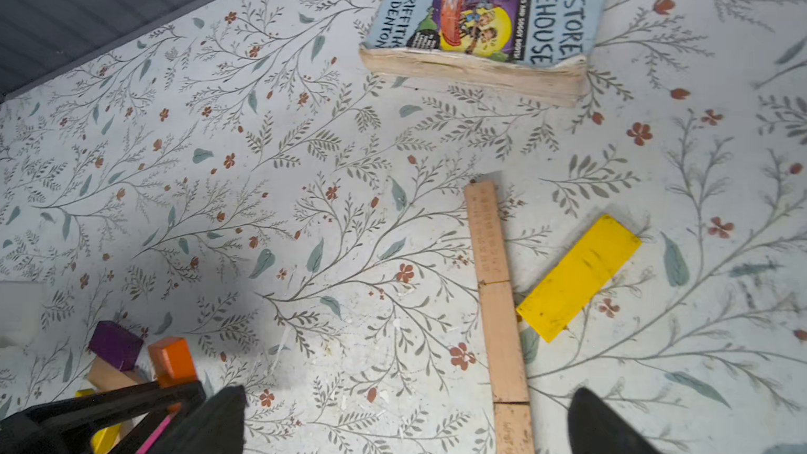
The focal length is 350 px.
What's the physical length of the yellow block at pixel (600, 254)? A rough figure will do.
about 4 in
Which is farther away in this picture, the purple block at pixel (115, 343) or the orange block at pixel (167, 352)?
the purple block
What's farther from the viewpoint: the yellow block at pixel (600, 254) or the book?
the book
